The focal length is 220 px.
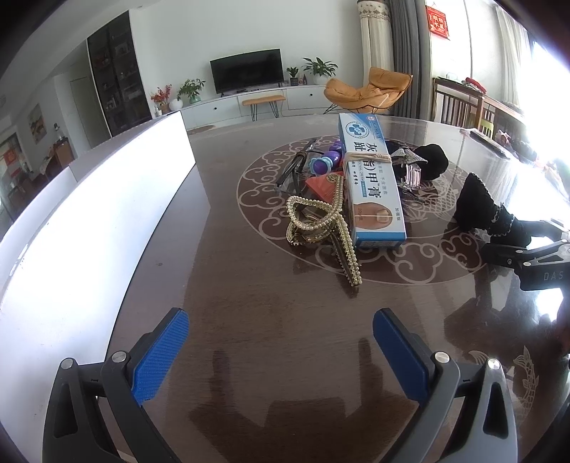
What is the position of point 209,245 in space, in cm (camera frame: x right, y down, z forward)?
(-6.4, -0.2, 19.5)

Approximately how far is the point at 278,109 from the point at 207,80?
3.398 ft

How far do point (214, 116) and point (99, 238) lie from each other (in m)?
2.83

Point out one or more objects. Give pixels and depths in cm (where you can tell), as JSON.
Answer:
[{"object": "desk", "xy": [249, 302], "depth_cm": 15.0}, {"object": "gold hair clip", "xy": [321, 228], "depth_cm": 17.4}, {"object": "purple toy", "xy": [322, 162], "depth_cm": 22.2}, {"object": "white bin", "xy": [82, 210]}, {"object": "red packet", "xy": [322, 183], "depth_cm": 20.5}]

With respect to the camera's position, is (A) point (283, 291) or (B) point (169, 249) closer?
(A) point (283, 291)

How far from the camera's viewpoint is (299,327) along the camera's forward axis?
13.3cm

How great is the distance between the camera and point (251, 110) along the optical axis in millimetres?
2309

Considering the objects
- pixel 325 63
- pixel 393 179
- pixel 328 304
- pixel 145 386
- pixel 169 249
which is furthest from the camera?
pixel 325 63

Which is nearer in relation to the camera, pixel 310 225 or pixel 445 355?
pixel 445 355

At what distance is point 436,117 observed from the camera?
1602 millimetres

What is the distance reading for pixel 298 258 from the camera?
0.17 metres

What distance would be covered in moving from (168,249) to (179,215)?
0.180ft

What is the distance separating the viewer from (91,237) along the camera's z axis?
0.12m

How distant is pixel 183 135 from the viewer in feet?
0.95

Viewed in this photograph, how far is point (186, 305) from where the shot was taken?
6.02 inches

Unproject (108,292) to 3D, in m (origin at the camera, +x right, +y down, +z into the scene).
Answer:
(-0.142, 0.037, 0.139)

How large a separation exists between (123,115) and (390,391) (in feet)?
11.90

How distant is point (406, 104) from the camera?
5.989ft
